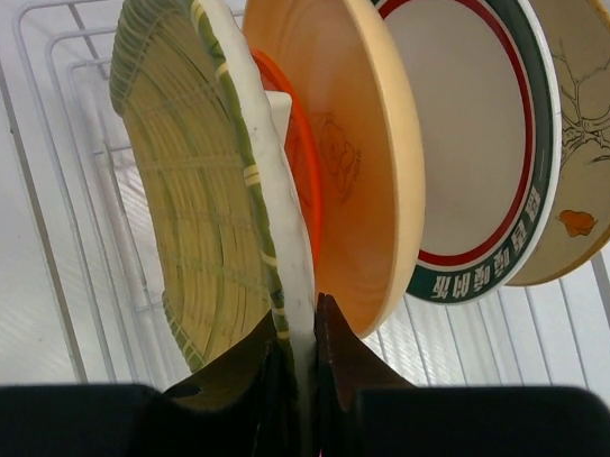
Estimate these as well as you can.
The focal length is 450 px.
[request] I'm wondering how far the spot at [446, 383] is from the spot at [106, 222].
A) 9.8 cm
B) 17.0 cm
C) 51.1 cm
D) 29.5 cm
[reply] D
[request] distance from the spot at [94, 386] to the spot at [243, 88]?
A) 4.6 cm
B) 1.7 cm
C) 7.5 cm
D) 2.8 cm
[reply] C
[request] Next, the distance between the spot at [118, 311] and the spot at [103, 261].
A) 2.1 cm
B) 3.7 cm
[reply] B
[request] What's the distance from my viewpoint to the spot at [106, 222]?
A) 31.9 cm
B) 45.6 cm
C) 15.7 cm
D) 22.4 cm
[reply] A
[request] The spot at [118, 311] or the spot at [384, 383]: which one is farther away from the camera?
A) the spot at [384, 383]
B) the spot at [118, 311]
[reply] B
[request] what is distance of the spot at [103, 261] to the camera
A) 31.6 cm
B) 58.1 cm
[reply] A
